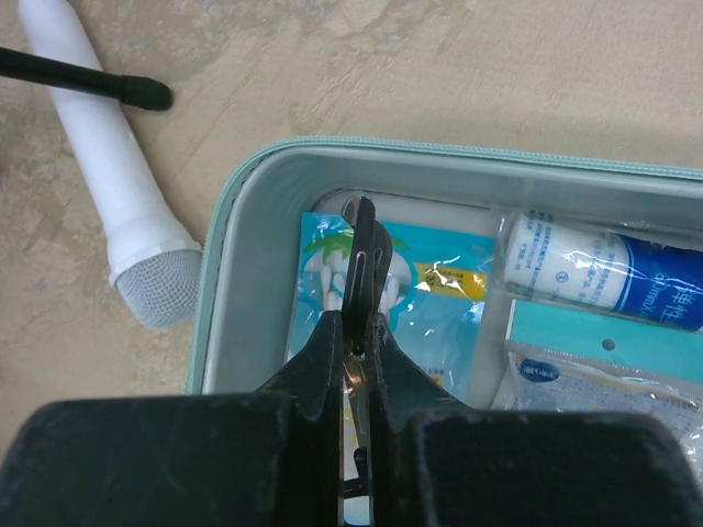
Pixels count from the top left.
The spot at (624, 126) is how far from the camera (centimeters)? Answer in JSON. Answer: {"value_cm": 20.3}
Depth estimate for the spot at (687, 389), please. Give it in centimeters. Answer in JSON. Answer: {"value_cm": 16.7}
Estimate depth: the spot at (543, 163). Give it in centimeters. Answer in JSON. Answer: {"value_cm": 13.3}
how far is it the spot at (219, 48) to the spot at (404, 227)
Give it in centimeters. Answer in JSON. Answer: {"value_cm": 15.9}
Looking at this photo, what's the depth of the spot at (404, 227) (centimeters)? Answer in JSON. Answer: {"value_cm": 21.1}
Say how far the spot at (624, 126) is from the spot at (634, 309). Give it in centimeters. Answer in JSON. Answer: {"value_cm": 9.1}
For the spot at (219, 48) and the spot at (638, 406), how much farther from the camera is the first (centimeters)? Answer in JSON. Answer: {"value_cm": 8.7}
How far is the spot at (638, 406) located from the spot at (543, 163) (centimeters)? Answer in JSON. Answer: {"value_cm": 10.8}
